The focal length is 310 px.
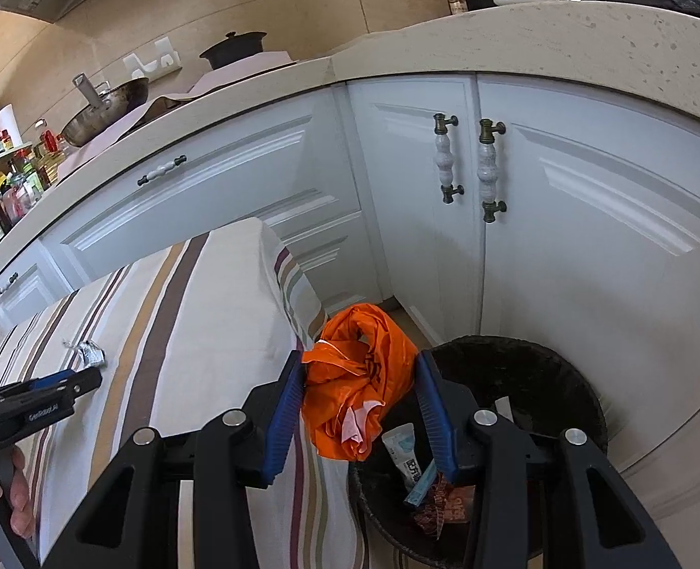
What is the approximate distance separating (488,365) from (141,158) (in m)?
0.704

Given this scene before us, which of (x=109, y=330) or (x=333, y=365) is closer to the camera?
(x=333, y=365)

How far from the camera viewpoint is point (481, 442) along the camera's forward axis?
6.7 cm

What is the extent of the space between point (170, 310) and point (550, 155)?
37.1 centimetres

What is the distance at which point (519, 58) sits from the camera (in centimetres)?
16.7

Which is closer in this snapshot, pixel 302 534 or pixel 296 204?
pixel 302 534

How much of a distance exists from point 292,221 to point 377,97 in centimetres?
34.7

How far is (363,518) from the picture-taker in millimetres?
275

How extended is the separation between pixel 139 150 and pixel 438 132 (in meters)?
0.550

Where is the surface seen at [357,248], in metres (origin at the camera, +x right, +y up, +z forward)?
(0.019, 0.095, 0.814)

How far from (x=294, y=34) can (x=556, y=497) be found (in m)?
1.283

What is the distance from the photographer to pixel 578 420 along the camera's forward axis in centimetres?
25.6

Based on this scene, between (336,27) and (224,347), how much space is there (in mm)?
920

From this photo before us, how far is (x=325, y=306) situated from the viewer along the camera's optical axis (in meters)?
0.880

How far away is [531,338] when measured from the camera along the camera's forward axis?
0.357 meters

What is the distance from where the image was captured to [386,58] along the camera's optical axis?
1.126 ft

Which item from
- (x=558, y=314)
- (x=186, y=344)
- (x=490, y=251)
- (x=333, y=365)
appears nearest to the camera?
(x=333, y=365)

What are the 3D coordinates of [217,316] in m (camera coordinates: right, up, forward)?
(-0.103, -0.025, 0.226)

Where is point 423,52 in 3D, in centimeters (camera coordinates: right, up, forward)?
(7.9, 25.9, 27.0)

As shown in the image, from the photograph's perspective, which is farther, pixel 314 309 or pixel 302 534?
pixel 314 309

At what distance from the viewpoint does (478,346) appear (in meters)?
0.347

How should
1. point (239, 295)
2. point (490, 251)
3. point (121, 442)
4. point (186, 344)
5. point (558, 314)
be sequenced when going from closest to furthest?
point (121, 442) < point (186, 344) < point (239, 295) < point (558, 314) < point (490, 251)

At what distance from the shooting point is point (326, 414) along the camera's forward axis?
9.9 centimetres
